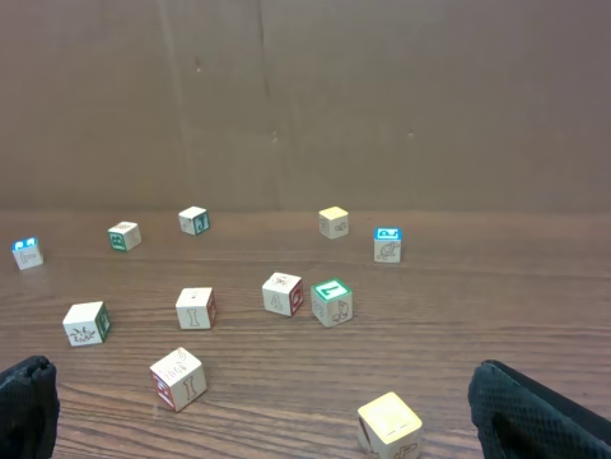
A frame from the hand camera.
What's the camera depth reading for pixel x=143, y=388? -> approx. 0.33 metres
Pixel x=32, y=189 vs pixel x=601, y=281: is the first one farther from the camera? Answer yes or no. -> yes
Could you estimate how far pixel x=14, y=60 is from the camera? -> approx. 0.61 metres
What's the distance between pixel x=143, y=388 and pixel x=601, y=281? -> approx. 0.45 metres
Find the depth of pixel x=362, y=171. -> approx. 0.59 metres
